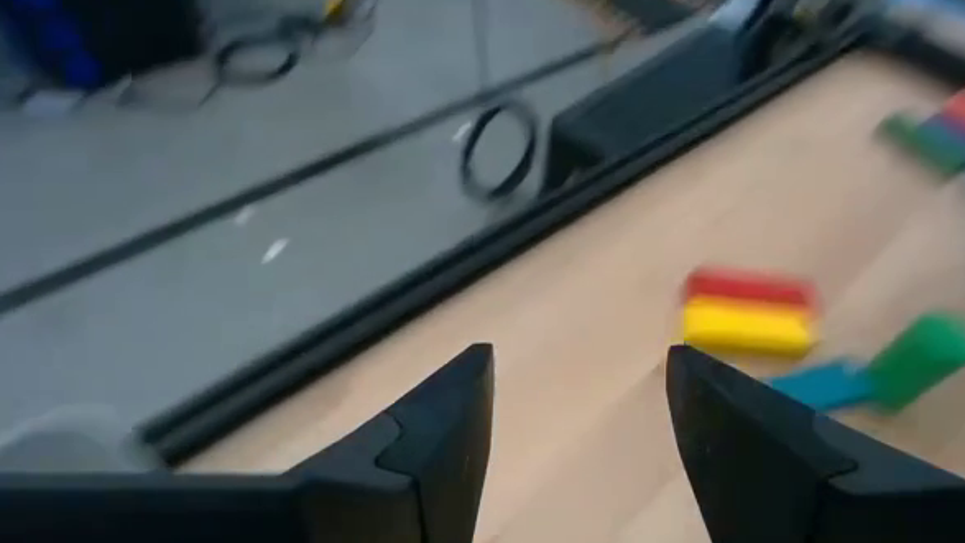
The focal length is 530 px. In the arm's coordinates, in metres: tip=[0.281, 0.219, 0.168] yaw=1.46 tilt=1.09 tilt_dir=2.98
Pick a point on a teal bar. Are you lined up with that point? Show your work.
Teal bar: pixel (821, 382)
Going straight down, the gripper lands: below the image
Gap right in the image ≈ 0.167 m
Gap up in the image ≈ 0.099 m
Image right, in the arm's axes = (cos(yaw), sin(yaw)) = (cos(1.46), sin(1.46)) = (0.111, 0.994)
Image up, in the arm's axes = (-sin(yaw), cos(yaw)) = (-0.994, 0.111)
Move = gap right × image right + gap up × image up = 0.167 × (0.111, 0.994) + 0.099 × (-0.994, 0.111) = (-0.080, 0.177) m
New position = tip + move = (0.281, 0.219) + (-0.080, 0.177) = (0.201, 0.396) m
Distance to move = √((-0.080)² + 0.177²) = 0.194 m
Lined up (within 0.02 m)? 0.194 ≥ 0.02, so no
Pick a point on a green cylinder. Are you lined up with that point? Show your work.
Green cylinder: pixel (921, 356)
Going straight down, the gripper lands: below the image
Gap right in the image ≈ 0.200 m
Gap up in the image ≈ 0.094 m
Image right, in the arm's axes = (cos(yaw), sin(yaw)) = (cos(1.46), sin(1.46)) = (0.111, 0.994)
Image up, in the arm's axes = (-sin(yaw), cos(yaw)) = (-0.994, 0.111)
Move = gap right × image right + gap up × image up = 0.200 × (0.111, 0.994) + 0.094 × (-0.994, 0.111) = (-0.071, 0.209) m
New position = tip + move = (0.281, 0.219) + (-0.071, 0.209) = (0.210, 0.428) m
Distance to move = √((-0.071)² + 0.209²) = 0.221 m
Lined up (within 0.02 m)? 0.221 ≥ 0.02, so no
